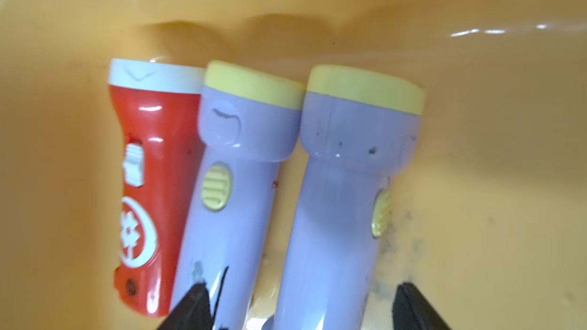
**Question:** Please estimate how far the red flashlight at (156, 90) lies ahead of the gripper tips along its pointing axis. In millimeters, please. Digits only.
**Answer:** 62

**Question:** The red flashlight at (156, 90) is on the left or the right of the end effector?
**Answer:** left

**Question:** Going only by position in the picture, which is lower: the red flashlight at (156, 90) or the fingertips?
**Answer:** the fingertips

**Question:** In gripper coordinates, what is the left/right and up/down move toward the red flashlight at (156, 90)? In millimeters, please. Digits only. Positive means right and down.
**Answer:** (-63, -41)

